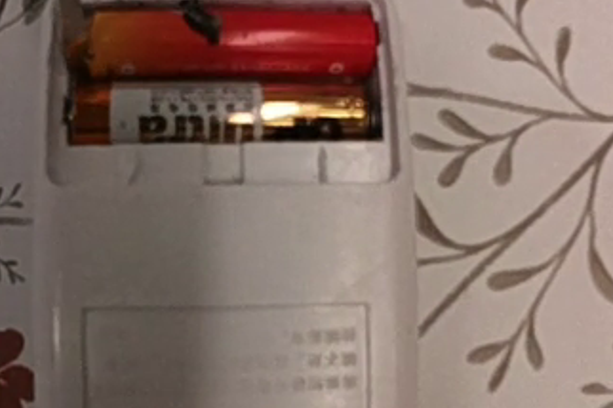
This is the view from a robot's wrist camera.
- need width of the red-orange battery seen at <265, 42>
- Around 11 millimeters across.
- Along the viewing direction, how far away is the red-orange battery seen at <265, 42>?
- Around 92 millimeters.
- How much length does the red-orange battery seen at <265, 42> have?
- I'd put the red-orange battery seen at <265, 42> at 43 millimeters.
